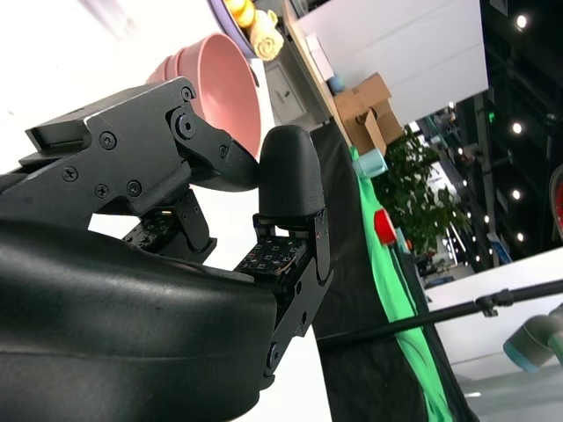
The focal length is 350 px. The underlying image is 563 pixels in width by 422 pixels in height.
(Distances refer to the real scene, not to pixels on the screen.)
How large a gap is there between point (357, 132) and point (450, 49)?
885 mm

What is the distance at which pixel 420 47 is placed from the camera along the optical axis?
7.419 feet

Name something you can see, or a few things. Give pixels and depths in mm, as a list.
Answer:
- bowls [227,88]: 359 mm

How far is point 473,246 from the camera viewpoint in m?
4.858

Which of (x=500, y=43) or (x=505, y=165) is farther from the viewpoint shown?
(x=505, y=165)

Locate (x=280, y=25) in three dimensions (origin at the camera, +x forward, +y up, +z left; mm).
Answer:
(1842, 1004, 20)

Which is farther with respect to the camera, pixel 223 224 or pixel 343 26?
pixel 343 26

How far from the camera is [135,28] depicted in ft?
1.280

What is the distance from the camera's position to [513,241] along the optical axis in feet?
15.722

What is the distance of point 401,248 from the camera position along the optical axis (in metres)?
1.383

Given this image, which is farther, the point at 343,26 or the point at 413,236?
the point at 413,236

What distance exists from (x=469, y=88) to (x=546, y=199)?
302.2 cm

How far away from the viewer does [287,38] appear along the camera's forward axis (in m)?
1.808

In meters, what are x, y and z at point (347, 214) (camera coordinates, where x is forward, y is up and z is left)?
(0.935, -0.006, -0.172)

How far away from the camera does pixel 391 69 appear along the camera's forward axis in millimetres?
2343

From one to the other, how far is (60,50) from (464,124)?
195.35 inches

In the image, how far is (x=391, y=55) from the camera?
2.288m

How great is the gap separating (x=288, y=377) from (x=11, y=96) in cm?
37.6
